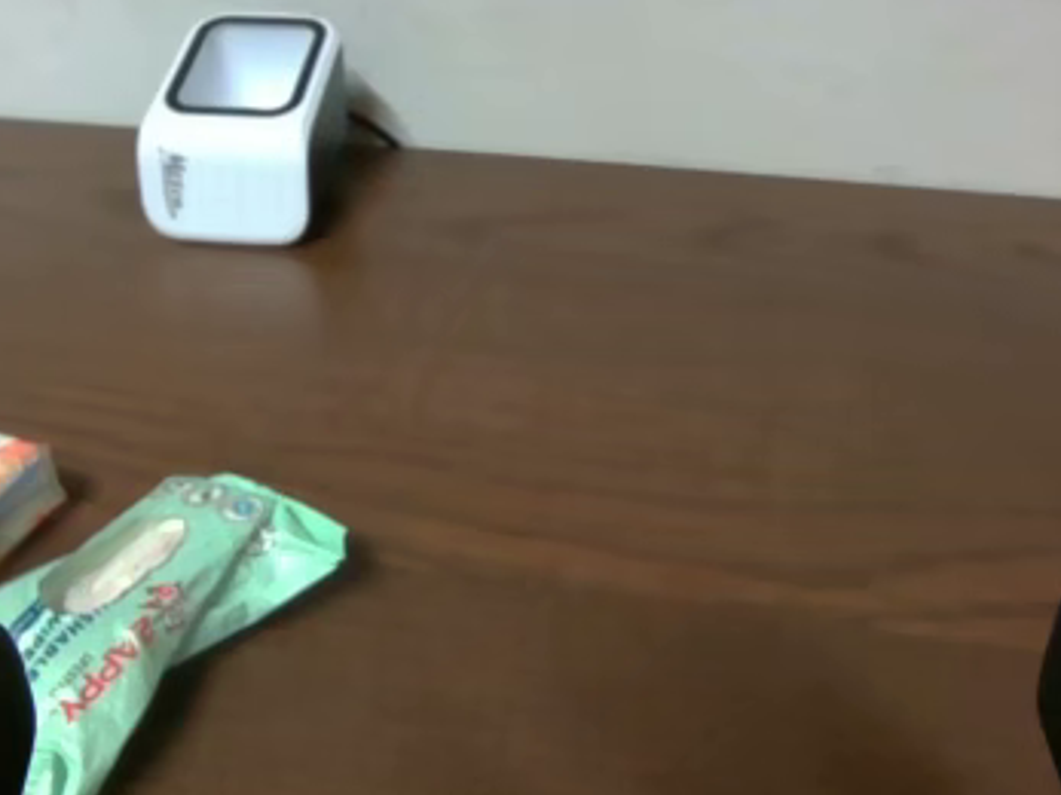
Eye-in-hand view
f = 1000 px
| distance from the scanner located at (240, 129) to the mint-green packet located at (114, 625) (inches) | 11 |
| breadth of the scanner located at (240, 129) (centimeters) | 10 |
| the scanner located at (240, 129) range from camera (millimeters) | 478 |
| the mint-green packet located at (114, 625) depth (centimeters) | 26 |
